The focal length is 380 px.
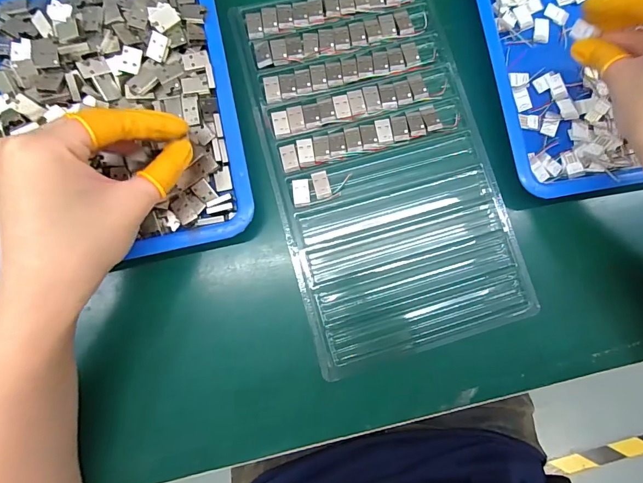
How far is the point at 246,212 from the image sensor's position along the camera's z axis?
0.880 feet

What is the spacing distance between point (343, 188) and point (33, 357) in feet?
0.656

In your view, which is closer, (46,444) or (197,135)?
(46,444)

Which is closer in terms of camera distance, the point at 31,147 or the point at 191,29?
the point at 31,147

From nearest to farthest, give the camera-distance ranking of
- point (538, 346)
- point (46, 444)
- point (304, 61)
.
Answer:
point (46, 444)
point (538, 346)
point (304, 61)

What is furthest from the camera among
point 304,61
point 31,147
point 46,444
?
point 304,61

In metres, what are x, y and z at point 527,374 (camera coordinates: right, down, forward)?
(0.152, 0.097, 0.270)

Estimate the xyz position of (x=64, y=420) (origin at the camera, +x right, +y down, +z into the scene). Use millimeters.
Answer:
(-145, 102, 249)

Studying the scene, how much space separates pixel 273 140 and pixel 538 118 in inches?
8.26

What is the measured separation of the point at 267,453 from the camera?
0.910 feet

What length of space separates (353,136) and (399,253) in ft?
0.315

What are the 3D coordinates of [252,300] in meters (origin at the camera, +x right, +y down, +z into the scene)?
(-0.048, 0.042, 0.292)

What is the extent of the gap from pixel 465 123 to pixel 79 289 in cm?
27.4

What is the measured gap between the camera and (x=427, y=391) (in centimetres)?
27.5

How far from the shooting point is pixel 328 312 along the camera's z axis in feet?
0.919

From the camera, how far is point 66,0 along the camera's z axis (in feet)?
0.960

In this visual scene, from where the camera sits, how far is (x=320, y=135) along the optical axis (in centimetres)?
29.1

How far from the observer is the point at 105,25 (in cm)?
28.0

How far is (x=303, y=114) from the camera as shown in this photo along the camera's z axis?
292mm

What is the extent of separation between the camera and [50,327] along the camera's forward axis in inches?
8.42

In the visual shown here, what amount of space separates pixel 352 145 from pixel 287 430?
20.8 centimetres

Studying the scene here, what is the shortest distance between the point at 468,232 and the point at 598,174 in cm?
10.6

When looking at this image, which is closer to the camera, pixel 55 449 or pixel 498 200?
pixel 55 449
